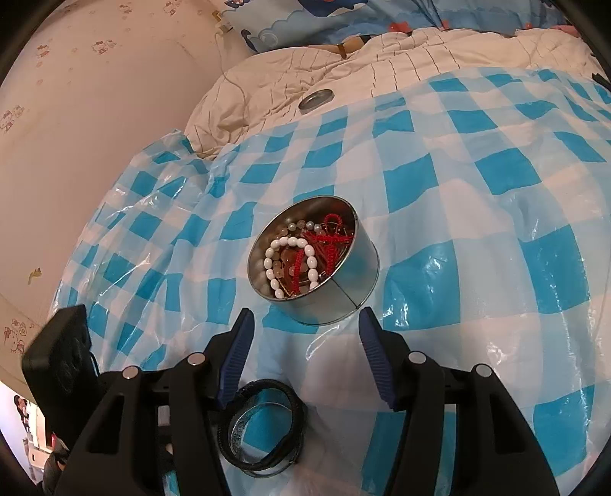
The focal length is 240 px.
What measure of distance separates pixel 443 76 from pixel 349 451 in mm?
510

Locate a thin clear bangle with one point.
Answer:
(262, 432)

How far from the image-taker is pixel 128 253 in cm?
36.3

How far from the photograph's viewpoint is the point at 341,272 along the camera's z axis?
146mm

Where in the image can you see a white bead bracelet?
(290,263)

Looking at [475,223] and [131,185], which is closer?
[475,223]

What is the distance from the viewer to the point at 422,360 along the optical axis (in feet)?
0.24

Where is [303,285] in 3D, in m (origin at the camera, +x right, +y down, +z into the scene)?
(-0.003, 0.024, 0.188)

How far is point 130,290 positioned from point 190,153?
41.4 centimetres

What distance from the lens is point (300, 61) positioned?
668 millimetres

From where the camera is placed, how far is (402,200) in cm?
19.8

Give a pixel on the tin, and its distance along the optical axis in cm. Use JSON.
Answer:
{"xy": [344, 290], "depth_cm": 15.6}

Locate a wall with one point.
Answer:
(75, 134)

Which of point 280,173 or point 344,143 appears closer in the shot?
point 344,143

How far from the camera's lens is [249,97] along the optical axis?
0.67 meters

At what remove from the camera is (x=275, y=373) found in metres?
0.17

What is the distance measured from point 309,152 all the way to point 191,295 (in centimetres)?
27.1

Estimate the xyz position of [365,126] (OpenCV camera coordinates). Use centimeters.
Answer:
(8.5, -18.7, 29.6)

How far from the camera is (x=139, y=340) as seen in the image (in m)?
0.29

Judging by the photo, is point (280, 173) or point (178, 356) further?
point (280, 173)

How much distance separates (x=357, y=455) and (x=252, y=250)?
0.18 metres
